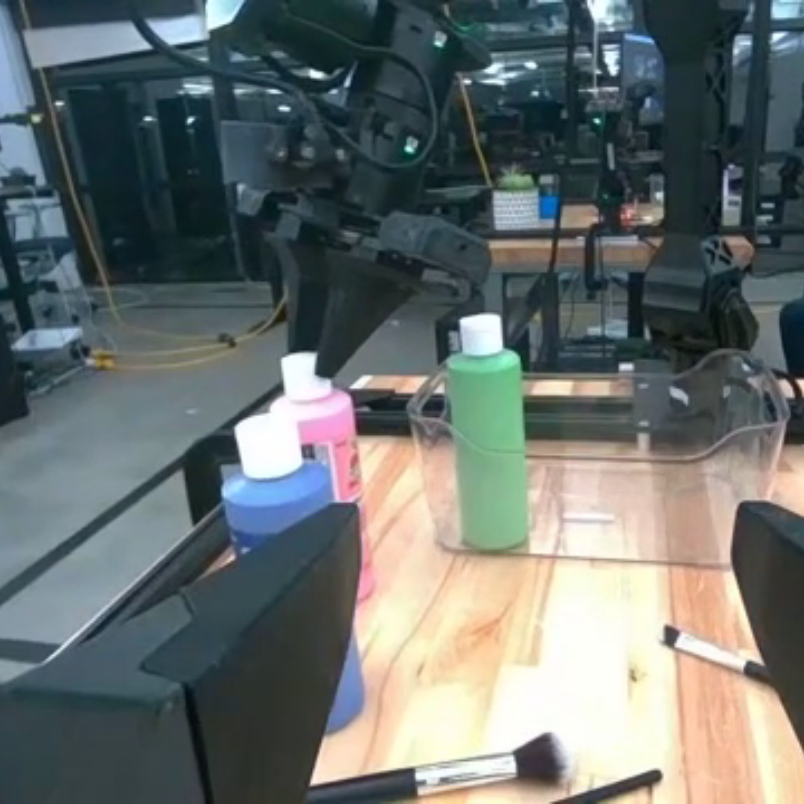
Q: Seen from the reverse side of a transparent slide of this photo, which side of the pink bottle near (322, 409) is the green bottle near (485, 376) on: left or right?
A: left
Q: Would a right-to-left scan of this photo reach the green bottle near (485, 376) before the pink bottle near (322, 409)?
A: yes
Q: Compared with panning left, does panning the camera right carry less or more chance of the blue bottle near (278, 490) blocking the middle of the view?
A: less
